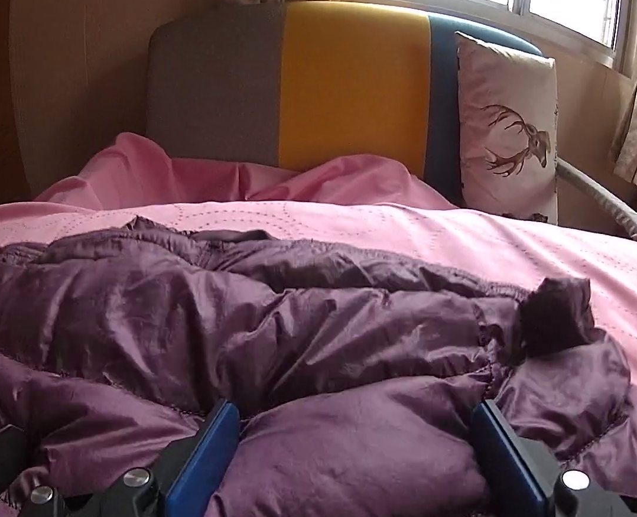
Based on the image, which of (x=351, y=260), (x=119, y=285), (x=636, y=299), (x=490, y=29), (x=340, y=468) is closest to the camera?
(x=340, y=468)

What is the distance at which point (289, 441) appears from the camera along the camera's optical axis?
95mm

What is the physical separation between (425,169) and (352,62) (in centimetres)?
33.3

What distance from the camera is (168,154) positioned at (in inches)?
33.34

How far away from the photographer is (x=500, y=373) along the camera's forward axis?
12.1 centimetres

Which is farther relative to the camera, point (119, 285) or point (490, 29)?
point (490, 29)

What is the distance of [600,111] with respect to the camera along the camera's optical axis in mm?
1045

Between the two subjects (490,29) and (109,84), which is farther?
(109,84)

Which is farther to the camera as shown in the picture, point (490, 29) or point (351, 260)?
point (490, 29)

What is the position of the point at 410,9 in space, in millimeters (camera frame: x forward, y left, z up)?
(807, -227, 693)

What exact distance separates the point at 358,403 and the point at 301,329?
0.125ft

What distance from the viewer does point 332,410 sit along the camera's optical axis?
0.336ft

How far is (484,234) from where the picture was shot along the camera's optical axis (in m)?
0.34

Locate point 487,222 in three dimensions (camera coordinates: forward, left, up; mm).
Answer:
(363, -180, 43)

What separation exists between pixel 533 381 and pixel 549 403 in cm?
1.4

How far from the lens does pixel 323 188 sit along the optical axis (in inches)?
31.28

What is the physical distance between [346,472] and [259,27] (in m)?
0.96

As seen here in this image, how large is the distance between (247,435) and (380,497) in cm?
4.8

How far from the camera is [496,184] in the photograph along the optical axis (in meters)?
0.79

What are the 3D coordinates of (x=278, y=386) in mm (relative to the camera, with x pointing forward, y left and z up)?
(118, 14, -43)

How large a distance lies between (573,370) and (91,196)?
2.319 ft

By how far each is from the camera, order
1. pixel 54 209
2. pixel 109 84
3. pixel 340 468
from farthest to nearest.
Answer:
1. pixel 109 84
2. pixel 54 209
3. pixel 340 468

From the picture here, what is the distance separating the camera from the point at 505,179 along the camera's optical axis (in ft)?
2.57
